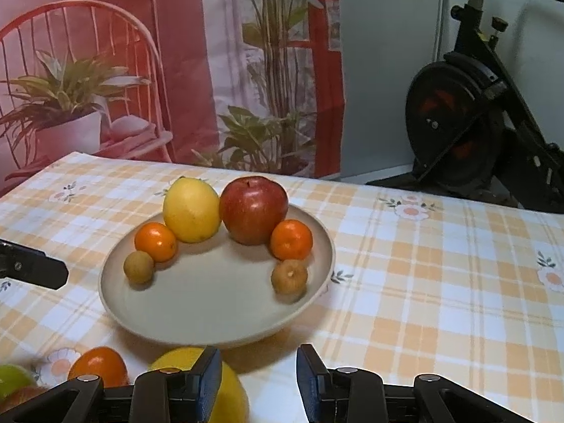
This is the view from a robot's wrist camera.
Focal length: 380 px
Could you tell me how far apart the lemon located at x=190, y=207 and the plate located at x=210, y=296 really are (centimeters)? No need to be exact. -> My estimate is 8 centimeters.
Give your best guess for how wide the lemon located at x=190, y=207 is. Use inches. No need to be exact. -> roughly 2 inches
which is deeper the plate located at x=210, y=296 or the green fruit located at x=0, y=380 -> The plate is further.
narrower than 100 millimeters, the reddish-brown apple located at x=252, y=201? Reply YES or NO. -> YES
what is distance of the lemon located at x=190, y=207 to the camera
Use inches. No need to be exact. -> It's roughly 13 inches from the lens.
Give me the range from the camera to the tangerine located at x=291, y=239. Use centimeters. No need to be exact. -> Around 31 centimeters.
